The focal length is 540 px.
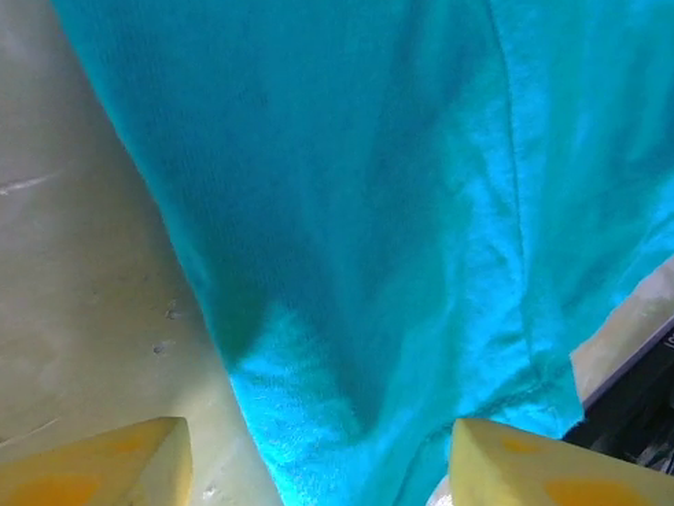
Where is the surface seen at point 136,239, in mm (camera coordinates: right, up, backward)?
(-30, 2, -80)

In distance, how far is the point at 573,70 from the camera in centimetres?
12.0

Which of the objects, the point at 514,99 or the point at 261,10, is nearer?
the point at 261,10

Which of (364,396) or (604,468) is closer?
(604,468)

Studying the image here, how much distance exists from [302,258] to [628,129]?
10.2cm

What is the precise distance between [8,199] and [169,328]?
0.033 metres

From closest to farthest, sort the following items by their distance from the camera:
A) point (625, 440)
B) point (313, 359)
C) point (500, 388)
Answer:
point (313, 359)
point (500, 388)
point (625, 440)

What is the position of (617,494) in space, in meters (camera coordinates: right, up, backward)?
(0.036, -0.031, -0.071)

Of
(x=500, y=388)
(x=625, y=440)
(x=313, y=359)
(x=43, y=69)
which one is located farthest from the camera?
(x=625, y=440)

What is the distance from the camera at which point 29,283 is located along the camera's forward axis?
0.072m

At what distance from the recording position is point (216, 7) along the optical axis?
71 mm

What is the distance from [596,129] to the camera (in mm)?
135

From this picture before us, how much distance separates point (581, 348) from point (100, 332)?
0.173m

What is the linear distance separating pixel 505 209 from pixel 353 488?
0.066 m

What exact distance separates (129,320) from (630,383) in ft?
0.745

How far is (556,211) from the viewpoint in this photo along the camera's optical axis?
0.135 m

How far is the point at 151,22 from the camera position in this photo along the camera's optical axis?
6.6 cm

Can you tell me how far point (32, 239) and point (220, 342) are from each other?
0.033 m

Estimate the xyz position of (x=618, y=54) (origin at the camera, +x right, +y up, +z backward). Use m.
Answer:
(0.067, 0.048, -0.130)

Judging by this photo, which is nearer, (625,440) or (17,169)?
(17,169)

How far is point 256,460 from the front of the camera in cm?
11.4

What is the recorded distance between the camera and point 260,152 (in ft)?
0.266

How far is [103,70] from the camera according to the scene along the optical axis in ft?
0.217
